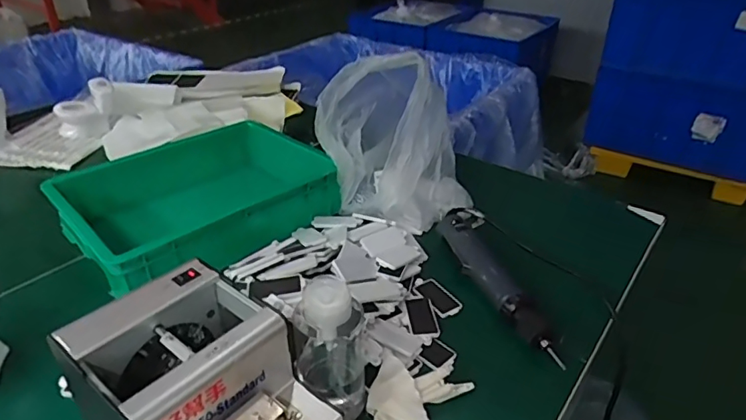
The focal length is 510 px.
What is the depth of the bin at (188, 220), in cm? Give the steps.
Edges: (67, 239), (333, 161)
True span ≈ 39.7 cm
Span in pixels = √((333 - 67)² + (239 - 161)²) = 277 px
Depth = focal length · true span / span in pixels = 510 · 39.7 / 277 = 73.1 cm
